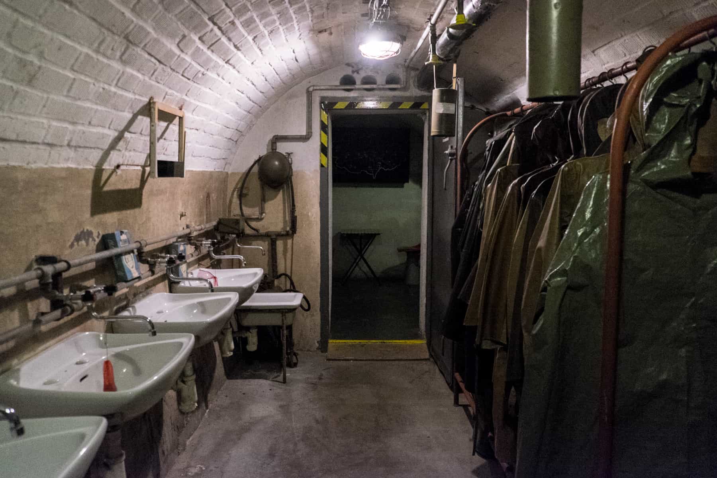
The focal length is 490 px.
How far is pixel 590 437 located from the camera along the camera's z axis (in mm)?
1496

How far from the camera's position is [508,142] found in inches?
95.6

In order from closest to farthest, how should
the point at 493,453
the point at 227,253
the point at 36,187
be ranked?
the point at 36,187
the point at 493,453
the point at 227,253

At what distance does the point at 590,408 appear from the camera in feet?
4.89

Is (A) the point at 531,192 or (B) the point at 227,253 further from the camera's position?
(B) the point at 227,253

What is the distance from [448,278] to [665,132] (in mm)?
2382

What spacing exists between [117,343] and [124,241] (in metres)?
0.56

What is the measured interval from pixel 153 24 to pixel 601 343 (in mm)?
1993

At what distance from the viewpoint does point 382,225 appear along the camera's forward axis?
7.34 meters

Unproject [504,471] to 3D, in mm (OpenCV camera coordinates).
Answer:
(789, 1260, 2643)

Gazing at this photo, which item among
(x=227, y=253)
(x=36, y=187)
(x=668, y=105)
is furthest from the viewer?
(x=227, y=253)

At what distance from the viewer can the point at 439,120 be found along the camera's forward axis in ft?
9.41

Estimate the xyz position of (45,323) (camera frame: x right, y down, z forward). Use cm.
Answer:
(-115, 31, 178)

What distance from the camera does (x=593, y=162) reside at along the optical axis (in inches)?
63.2

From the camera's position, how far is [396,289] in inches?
271

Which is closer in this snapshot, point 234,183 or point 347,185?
point 234,183

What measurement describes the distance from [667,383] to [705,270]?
342mm

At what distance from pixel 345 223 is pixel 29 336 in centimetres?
569

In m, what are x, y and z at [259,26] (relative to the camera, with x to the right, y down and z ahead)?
(-0.54, -1.16, 2.67)

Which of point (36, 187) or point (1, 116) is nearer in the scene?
point (1, 116)

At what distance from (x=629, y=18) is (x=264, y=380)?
11.0ft

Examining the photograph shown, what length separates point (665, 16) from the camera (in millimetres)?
1933

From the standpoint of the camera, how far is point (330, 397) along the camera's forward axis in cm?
362
